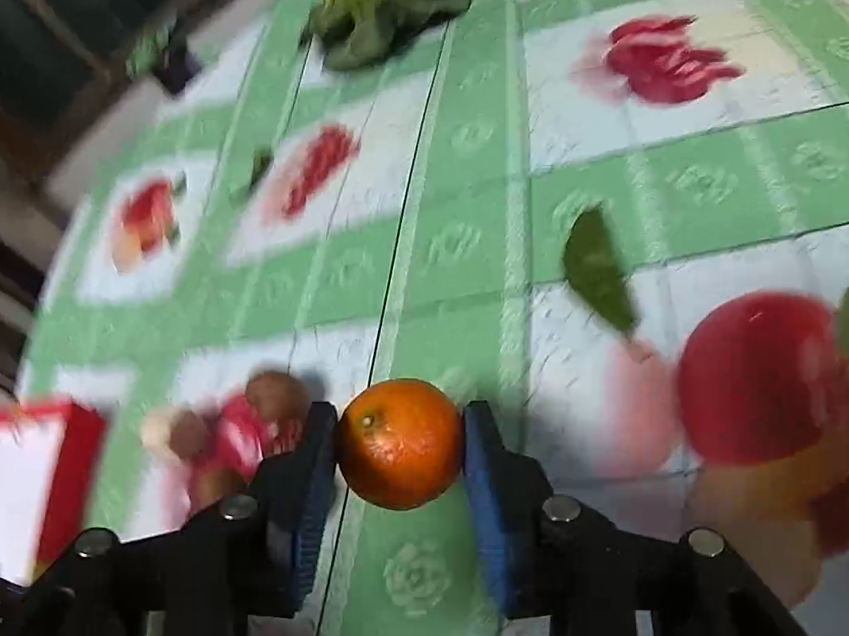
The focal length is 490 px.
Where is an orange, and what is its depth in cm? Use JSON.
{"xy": [399, 432], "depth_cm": 10.4}
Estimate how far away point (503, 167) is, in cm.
20.5
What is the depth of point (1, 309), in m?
1.42
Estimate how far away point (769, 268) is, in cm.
11.6
